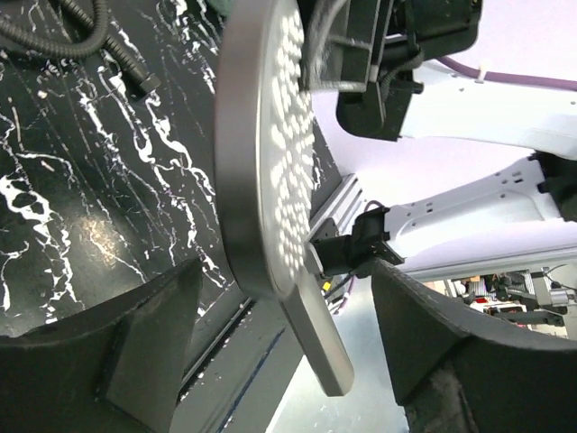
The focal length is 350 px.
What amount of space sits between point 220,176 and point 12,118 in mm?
280

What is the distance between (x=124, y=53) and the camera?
361 millimetres

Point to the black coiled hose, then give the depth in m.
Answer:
(56, 50), 0.302 m

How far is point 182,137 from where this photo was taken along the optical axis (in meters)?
0.421

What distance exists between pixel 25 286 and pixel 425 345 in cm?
28.5

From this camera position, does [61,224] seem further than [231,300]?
No

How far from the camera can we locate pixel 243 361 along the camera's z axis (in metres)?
0.415

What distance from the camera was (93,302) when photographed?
295mm

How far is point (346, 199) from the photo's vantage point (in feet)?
2.537

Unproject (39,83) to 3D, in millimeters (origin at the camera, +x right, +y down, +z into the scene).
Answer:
(-215, -117, 299)

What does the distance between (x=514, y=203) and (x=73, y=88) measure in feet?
1.527

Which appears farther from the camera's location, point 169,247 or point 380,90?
point 169,247

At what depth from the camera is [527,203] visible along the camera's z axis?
0.379 metres

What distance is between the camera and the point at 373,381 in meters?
0.669

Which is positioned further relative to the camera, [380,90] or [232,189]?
[380,90]

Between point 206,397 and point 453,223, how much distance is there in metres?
0.347

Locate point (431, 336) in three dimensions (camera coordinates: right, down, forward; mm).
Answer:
(38, 31, 93)

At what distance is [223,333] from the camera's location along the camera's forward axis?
1.341ft
